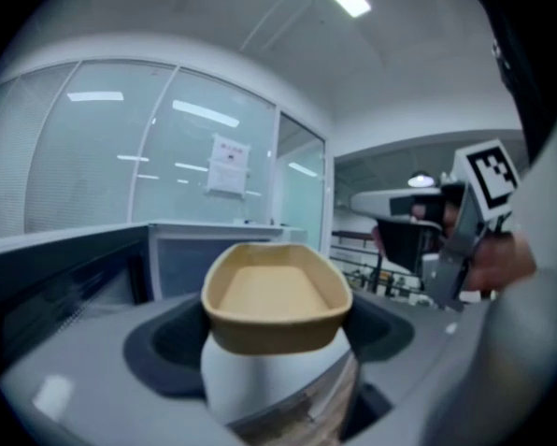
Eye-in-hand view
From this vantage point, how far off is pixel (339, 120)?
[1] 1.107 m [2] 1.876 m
[2]
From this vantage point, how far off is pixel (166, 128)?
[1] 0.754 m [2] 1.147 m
[1]
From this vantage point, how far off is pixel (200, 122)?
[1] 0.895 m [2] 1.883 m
[1]
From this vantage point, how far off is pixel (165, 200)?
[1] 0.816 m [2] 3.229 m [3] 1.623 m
[1]
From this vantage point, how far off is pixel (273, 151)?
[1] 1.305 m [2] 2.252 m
[1]
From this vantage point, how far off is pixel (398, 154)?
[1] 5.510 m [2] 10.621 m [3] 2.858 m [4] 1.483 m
[3]
